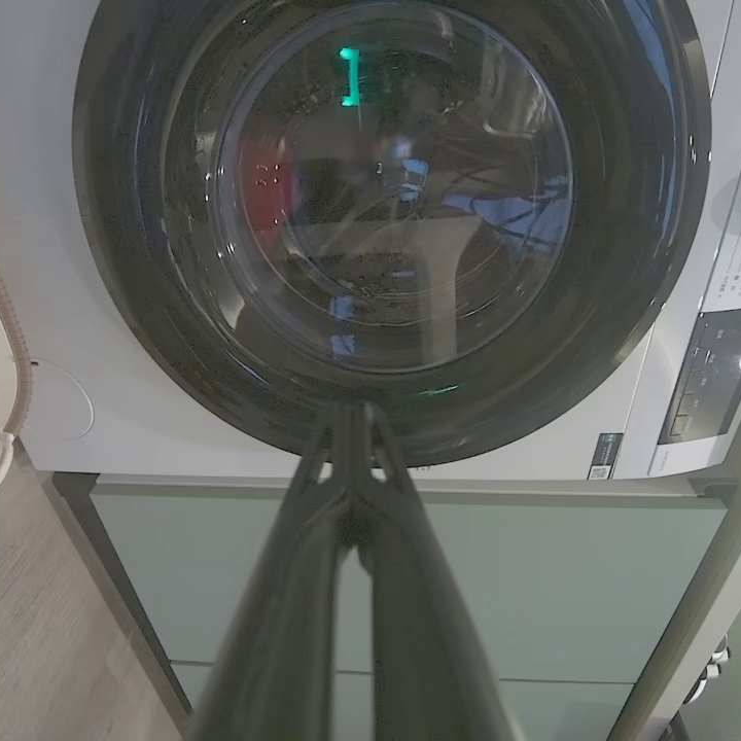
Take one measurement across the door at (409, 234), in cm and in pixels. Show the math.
Real size ≈ 48.5 cm
Opposite edges: (86, 234), (694, 234)
Size in pixels = 694 − 86 = 608 px
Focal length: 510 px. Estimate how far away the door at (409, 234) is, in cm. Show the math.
Depth = focal length × real size / size in pixels = 510 × 48.5 / 608 = 40.7 cm
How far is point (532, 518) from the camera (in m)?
0.590
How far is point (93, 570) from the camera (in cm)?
78.6
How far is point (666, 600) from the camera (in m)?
0.655
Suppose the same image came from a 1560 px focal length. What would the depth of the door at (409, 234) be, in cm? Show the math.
Depth = focal length × real size / size in pixels = 1560 × 48.5 / 608 = 124.4 cm
